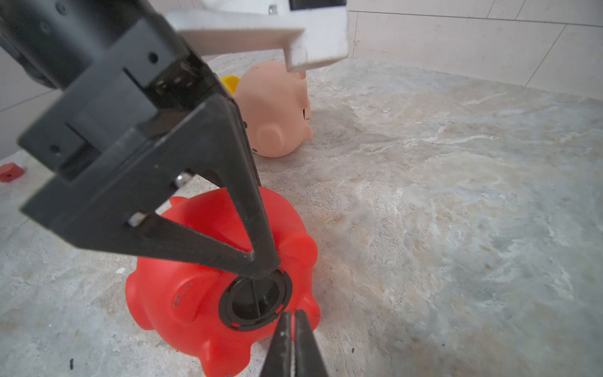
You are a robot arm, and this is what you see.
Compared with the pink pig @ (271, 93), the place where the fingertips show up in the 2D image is lower.
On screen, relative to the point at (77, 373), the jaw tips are higher.
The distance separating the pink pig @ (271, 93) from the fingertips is 22.2 cm.
